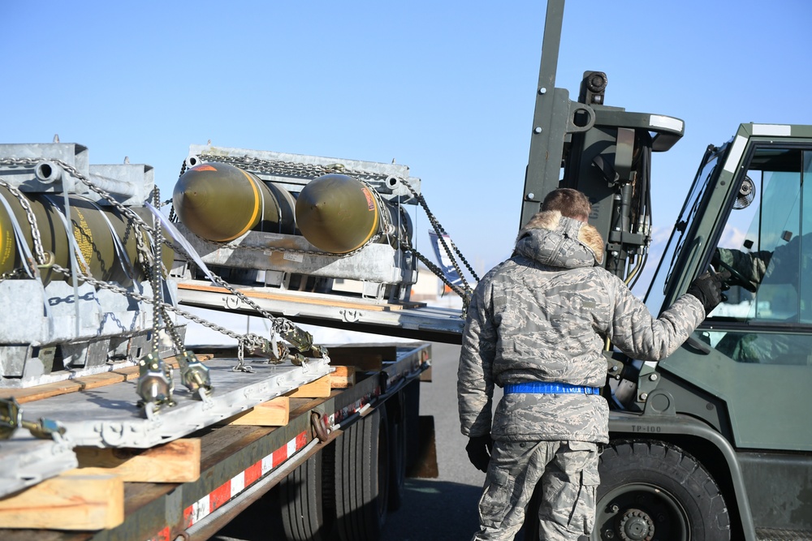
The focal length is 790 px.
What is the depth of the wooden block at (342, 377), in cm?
482.4
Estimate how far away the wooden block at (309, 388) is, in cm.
427.7
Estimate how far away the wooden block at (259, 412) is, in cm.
343.9
